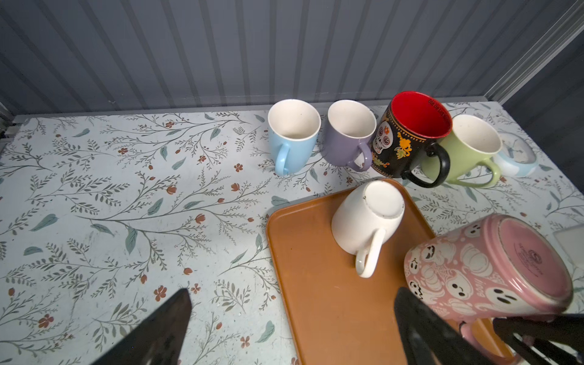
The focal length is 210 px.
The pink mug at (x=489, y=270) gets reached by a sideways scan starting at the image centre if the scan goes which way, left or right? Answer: right
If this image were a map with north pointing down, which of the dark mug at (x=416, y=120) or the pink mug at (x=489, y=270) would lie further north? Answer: the pink mug
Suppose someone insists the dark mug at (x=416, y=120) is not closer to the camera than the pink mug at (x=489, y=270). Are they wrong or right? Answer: right
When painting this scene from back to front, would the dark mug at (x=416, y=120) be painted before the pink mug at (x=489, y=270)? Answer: yes
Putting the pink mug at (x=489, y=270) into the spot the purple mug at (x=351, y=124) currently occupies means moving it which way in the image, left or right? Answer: left
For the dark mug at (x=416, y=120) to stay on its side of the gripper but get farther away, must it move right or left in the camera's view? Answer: right
